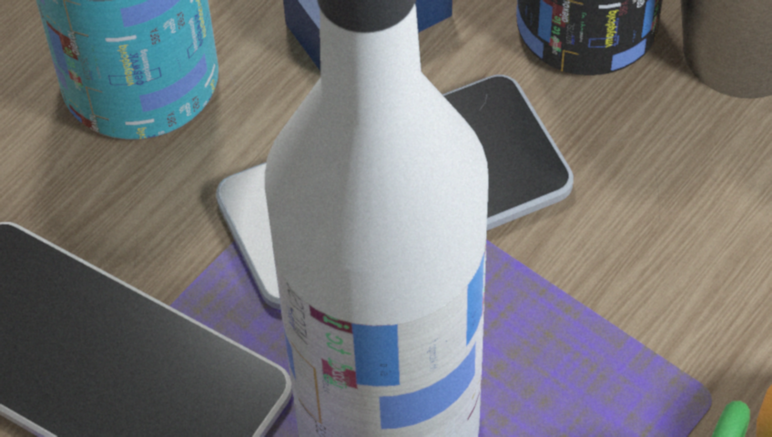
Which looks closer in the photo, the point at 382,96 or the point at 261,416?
the point at 382,96

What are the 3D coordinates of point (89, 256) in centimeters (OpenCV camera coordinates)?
(-13.1, 1.7, 87.4)

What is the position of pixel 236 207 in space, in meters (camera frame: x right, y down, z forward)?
(-0.066, -0.005, 0.876)

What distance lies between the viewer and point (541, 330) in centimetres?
84.8

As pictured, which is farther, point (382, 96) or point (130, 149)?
point (130, 149)

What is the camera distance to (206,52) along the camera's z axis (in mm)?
888

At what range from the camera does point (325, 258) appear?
25.61 inches

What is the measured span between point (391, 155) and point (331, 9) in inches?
2.61

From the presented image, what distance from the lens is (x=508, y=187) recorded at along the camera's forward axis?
2.880ft

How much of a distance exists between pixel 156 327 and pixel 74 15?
0.448 feet

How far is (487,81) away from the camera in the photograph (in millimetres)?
909

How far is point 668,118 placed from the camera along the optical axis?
90.7cm

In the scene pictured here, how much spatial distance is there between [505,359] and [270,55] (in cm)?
19.5

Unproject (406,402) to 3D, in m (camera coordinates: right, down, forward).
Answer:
(0.008, 0.068, 0.731)

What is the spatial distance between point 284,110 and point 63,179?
0.349 feet

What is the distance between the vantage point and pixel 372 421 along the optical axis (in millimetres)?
742

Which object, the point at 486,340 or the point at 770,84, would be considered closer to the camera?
the point at 486,340

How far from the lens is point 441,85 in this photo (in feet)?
3.018

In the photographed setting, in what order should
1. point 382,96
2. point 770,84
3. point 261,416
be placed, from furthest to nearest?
point 770,84 → point 261,416 → point 382,96

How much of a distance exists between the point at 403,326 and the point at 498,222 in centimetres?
19.9

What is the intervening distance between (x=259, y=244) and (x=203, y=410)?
8.3 centimetres

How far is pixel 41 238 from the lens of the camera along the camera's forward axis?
871 millimetres

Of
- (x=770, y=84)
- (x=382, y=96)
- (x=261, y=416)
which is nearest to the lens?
(x=382, y=96)
